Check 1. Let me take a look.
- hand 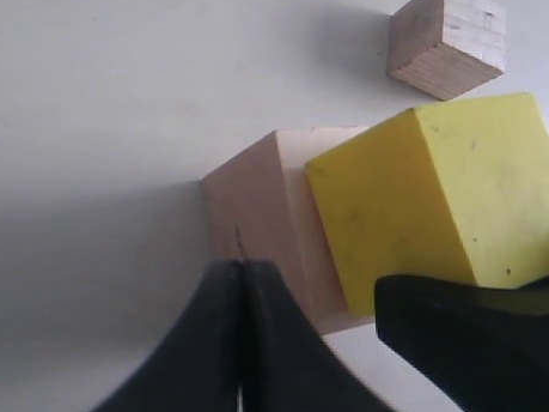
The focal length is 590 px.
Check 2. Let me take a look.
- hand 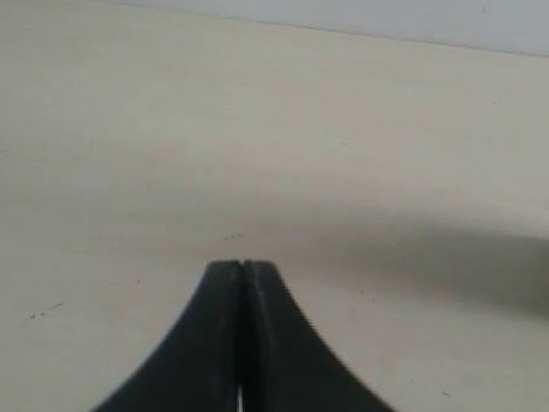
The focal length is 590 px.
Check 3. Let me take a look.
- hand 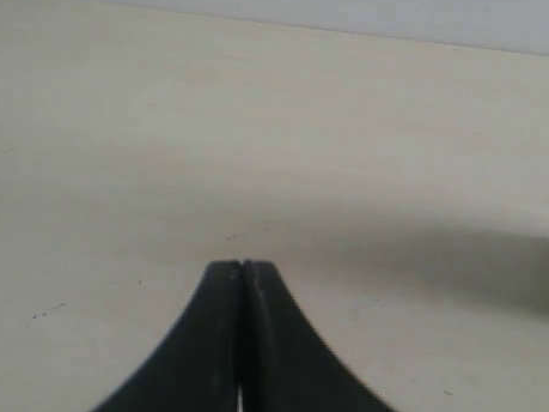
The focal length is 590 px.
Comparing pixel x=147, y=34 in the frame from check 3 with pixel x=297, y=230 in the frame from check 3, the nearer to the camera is pixel x=297, y=230 in the frame from check 3.
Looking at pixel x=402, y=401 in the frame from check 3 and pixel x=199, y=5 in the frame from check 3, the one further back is pixel x=199, y=5 in the frame from check 3.
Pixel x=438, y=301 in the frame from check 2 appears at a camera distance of thirty-seven centimetres.
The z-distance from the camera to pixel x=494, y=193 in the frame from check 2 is forty-six centimetres.
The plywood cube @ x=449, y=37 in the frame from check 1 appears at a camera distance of thirty-four centimetres.
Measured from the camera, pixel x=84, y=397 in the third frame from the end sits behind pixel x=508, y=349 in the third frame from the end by ten centimetres.
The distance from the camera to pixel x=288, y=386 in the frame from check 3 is eight centimetres.
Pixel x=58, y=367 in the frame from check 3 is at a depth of thirty centimetres.
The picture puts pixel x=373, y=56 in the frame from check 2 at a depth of sixty-one centimetres.
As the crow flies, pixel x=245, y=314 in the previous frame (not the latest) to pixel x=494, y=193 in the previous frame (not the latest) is forty centimetres.
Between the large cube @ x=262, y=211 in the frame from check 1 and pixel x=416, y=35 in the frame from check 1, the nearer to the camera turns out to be the large cube @ x=262, y=211 in the frame from check 1.
